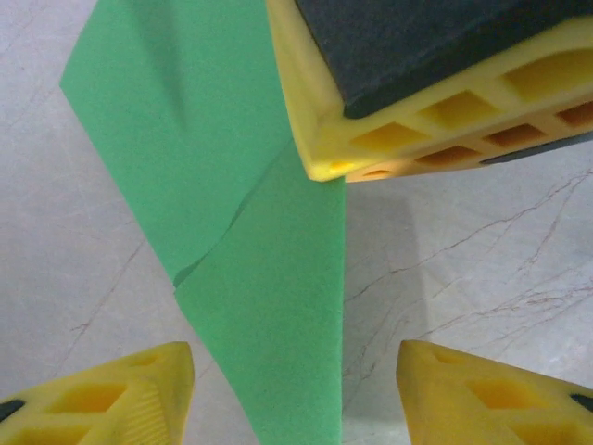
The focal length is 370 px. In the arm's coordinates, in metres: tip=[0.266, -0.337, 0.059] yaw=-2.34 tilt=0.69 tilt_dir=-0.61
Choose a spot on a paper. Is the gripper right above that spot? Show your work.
Paper: at (258, 306)
Where the gripper would land: (302, 352)
Offset right in the image ≈ -0.015 m
Offset up in the image ≈ 0.014 m
Image right, in the arm's axes = (cos(yaw), sin(yaw)) = (cos(-2.34), sin(-2.34)) = (-0.696, -0.718)
Image up, in the arm's axes = (-sin(yaw), cos(yaw)) = (0.718, -0.696)
Move = offset right × image right + offset up × image up = -0.015 × (-0.696, -0.718) + 0.014 × (0.718, -0.696) = (0.020, 0.001) m
Target = tip + move = (0.266, -0.337) + (0.020, 0.001) = (0.286, -0.336) m
Length of the move = √(0.020² + 0.001²) = 0.02002 m
Lined up (within 0.02 m)? 0.02002 ≥ 0.02, so no
